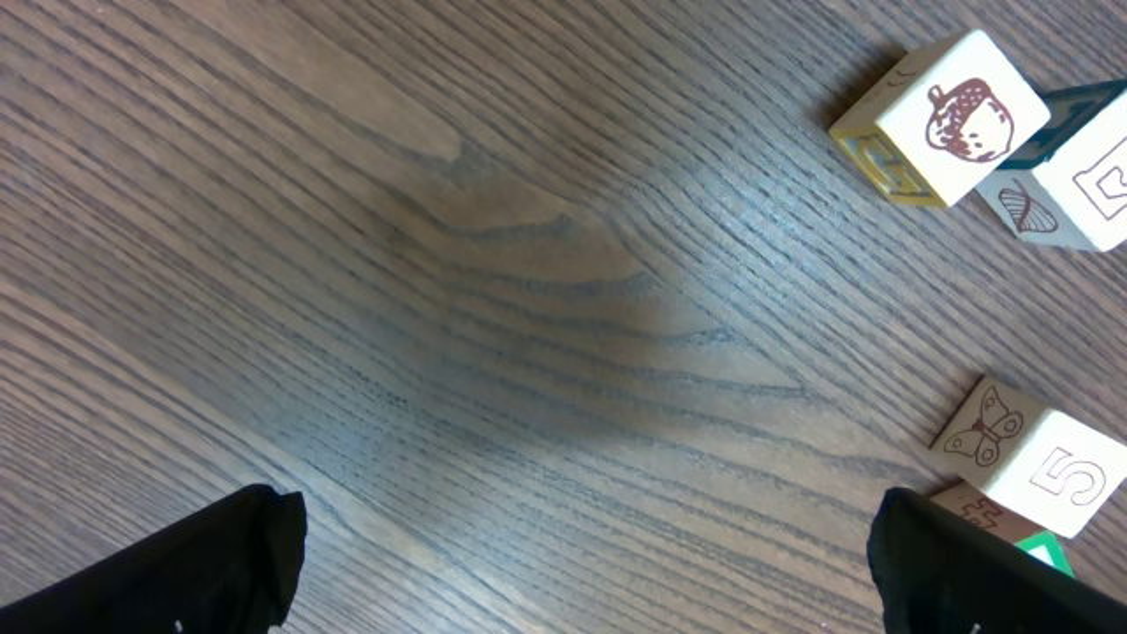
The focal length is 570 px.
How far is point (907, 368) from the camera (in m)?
0.185
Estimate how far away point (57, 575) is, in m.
0.210
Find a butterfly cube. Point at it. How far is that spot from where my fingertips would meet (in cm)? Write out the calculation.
Where the fingertips would meet: pixel (561, 521), depth ≈ 9.5 cm
Butterfly cube: pixel (1034, 458), depth ≈ 15.8 cm
Ahead = object depth - fingertip depth = 15.8 - 9.5 = 6.3 cm
Right of the fingertips ≈ 13.2 cm
Down from the fingertips ≈ 0.5 cm
Straight-line distance = √(ahead² + right² + down²) = √(6.3² + 13.2² + 0.5²) = 14.6 cm
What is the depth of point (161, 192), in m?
0.177
